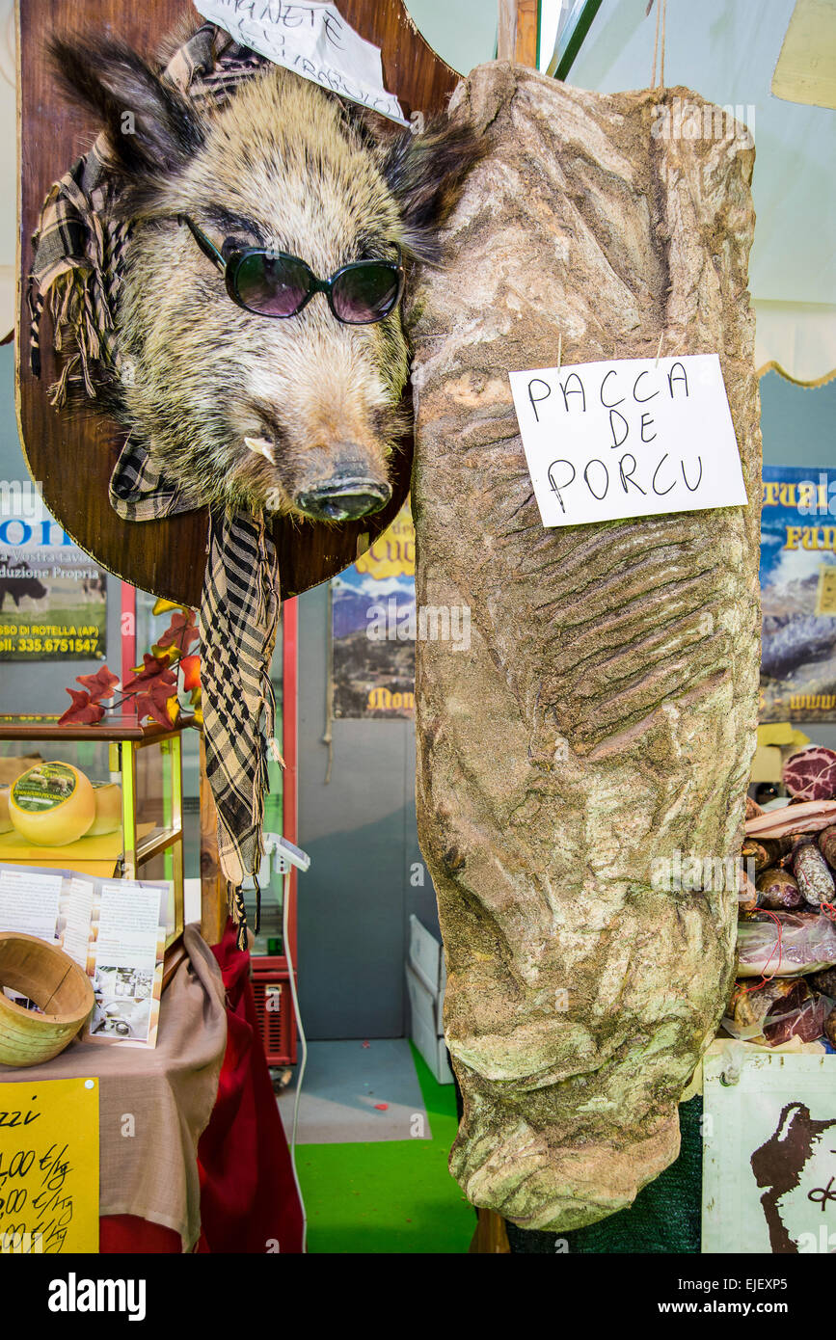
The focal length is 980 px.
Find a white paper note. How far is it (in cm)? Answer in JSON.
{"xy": [627, 437], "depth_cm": 83.7}
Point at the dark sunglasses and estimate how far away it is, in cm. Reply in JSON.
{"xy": [299, 281], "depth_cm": 76.9}
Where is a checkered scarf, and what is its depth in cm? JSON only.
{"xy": [148, 492], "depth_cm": 87.0}
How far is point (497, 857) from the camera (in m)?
0.855
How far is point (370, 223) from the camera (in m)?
0.805
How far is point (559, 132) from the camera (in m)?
0.855
